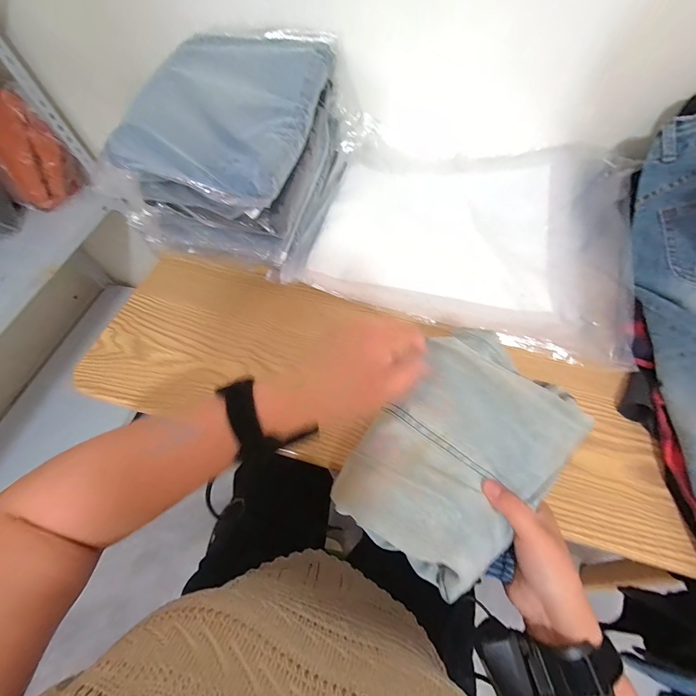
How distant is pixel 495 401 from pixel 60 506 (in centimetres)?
33.9

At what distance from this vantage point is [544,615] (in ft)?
0.888

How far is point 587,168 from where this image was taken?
1.811 feet

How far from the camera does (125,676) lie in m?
0.173

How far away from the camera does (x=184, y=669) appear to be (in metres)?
0.178

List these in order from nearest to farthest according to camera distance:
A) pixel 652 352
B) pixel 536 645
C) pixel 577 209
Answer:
1. pixel 536 645
2. pixel 652 352
3. pixel 577 209

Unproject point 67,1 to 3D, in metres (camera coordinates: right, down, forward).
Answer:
(-0.656, -0.809, 0.775)

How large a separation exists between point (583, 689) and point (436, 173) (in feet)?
2.290

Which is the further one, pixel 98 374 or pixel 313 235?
pixel 313 235

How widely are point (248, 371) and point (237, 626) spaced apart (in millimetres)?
274

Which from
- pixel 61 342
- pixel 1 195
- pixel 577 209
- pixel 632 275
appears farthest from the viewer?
pixel 61 342

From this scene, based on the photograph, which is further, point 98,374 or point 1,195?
point 1,195

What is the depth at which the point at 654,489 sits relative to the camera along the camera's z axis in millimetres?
367

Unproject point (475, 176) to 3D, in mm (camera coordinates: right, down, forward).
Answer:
(237, -319, 616)

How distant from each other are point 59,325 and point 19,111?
2.025ft

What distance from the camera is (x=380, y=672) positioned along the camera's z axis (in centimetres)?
21.4

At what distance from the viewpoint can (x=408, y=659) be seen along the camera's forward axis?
235mm

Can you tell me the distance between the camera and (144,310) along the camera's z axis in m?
0.526

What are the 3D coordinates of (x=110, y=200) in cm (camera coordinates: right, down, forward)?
(-66.5, -41.4, 92.8)

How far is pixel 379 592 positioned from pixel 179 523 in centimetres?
91.2

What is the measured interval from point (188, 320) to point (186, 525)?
908 mm

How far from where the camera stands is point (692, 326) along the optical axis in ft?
1.281

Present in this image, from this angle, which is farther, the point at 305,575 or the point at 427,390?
the point at 305,575
